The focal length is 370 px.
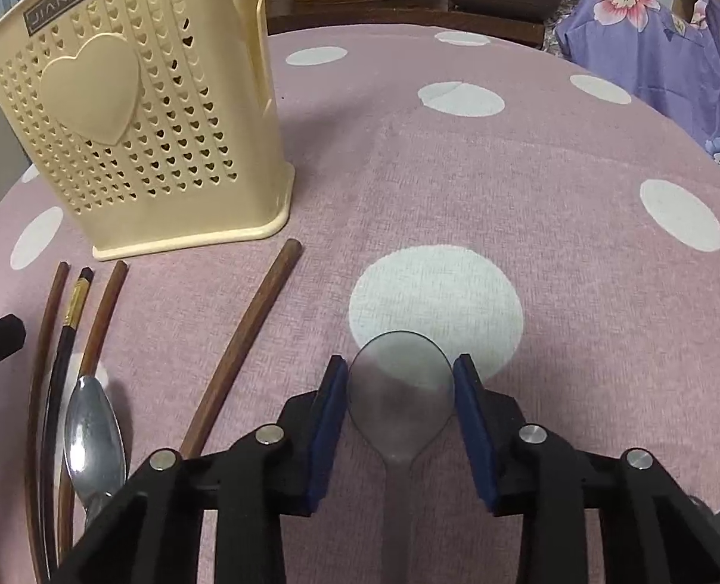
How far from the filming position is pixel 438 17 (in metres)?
0.497

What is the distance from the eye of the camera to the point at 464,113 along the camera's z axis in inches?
9.42

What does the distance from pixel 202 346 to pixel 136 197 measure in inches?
3.20

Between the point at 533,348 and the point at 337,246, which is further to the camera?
the point at 337,246

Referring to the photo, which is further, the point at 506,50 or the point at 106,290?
the point at 506,50

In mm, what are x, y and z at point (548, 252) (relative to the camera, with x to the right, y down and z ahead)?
(89, -18, 157)

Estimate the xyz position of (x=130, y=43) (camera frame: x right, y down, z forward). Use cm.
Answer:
(-8.7, -8.7, 9.0)

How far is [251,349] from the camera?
0.469ft

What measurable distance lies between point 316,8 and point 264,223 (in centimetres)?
64.9

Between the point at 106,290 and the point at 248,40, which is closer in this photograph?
the point at 248,40

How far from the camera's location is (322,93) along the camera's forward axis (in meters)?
0.279

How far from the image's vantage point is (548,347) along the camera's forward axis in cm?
12.9

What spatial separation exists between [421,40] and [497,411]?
1.413 feet

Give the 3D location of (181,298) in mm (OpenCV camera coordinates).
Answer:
(-86, 4, 162)

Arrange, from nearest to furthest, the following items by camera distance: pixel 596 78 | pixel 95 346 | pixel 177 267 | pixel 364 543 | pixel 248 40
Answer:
pixel 364 543
pixel 248 40
pixel 95 346
pixel 177 267
pixel 596 78

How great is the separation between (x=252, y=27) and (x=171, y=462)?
0.157 m

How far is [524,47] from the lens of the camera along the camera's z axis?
0.349 m

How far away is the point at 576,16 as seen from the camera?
0.422m

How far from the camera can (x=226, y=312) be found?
15.4cm

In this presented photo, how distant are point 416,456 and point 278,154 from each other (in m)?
0.156

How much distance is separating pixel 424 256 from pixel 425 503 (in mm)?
104

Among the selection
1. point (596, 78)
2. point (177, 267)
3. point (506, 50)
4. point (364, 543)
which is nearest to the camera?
point (364, 543)

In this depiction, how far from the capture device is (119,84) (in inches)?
4.03
